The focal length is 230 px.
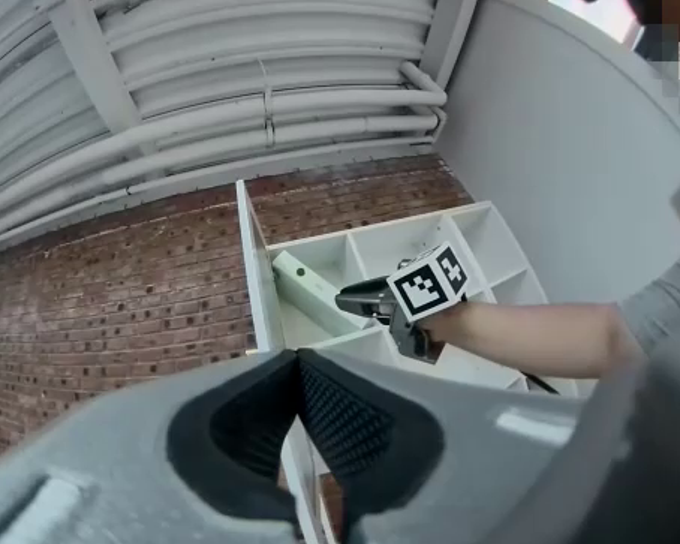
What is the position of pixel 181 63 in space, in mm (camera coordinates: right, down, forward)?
(-747, -1028, 667)

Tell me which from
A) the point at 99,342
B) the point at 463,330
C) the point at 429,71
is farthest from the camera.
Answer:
the point at 429,71

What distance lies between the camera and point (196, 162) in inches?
39.75

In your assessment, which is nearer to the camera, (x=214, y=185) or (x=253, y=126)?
(x=253, y=126)

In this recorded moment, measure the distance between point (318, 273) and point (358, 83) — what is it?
48.61 inches

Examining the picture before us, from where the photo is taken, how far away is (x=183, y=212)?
1.01 meters

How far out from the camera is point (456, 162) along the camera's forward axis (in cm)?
137.4

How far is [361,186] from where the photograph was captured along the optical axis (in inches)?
49.25

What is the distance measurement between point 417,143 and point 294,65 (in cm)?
94.6

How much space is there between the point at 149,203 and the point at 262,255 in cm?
111.0

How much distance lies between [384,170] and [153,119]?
1442 mm

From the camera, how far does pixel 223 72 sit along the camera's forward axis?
0.82 metres

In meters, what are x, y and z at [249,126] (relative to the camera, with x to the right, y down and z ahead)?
(-0.448, -0.747, 0.956)

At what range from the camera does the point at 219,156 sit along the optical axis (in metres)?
1.00

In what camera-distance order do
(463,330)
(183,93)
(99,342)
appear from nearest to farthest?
(463,330)
(99,342)
(183,93)

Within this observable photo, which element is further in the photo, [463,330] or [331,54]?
[331,54]

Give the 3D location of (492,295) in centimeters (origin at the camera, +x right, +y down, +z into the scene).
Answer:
(52.8, 9.2, 74.6)

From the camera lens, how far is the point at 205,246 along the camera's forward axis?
0.96 meters

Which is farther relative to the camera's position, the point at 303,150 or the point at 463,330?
the point at 303,150

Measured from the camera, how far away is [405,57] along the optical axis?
106.2cm

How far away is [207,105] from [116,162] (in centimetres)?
65.1

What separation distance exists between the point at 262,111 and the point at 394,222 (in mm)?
717

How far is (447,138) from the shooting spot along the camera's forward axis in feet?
4.44
